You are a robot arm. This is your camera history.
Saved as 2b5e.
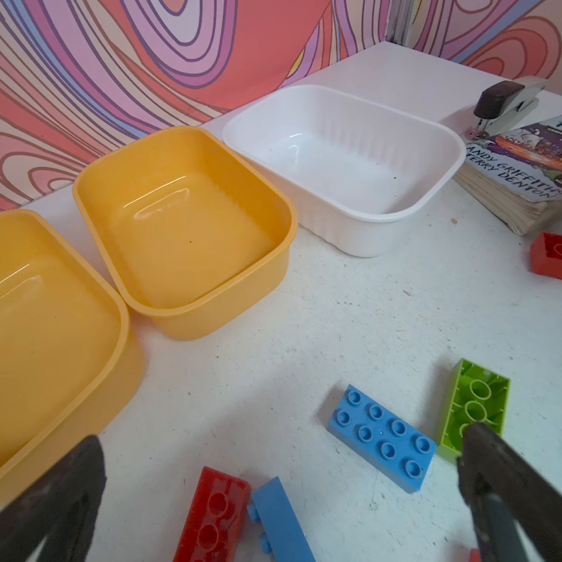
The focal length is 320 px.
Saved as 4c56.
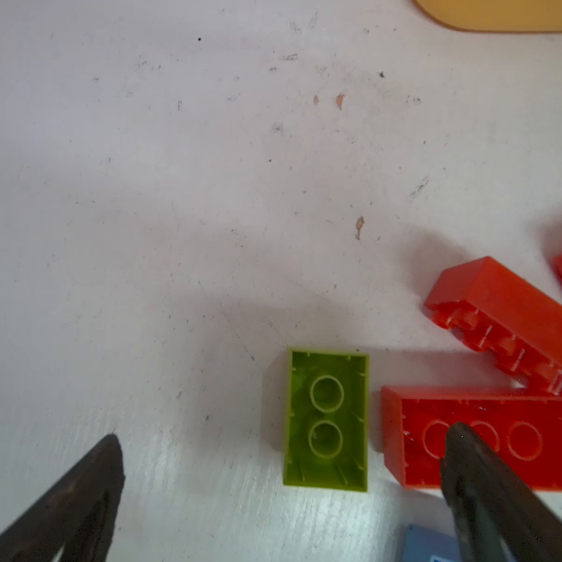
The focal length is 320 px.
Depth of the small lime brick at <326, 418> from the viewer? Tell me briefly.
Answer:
About 0.126 m from the camera.
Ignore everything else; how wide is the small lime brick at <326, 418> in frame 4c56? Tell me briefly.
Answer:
roughly 0.032 m
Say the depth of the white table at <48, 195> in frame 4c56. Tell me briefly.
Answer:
Estimated at 0.162 m.
